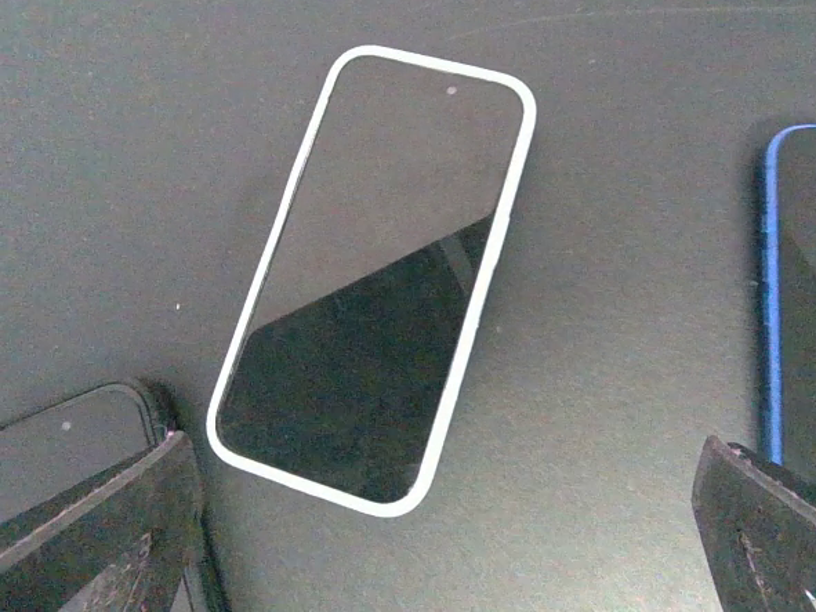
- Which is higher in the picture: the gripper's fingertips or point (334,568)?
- the gripper's fingertips
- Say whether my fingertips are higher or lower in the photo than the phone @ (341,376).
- lower
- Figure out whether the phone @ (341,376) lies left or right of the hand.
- left
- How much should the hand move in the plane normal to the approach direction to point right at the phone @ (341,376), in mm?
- left: 34 millimetres, down: 31 millimetres
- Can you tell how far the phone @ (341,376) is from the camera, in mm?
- 175 millimetres
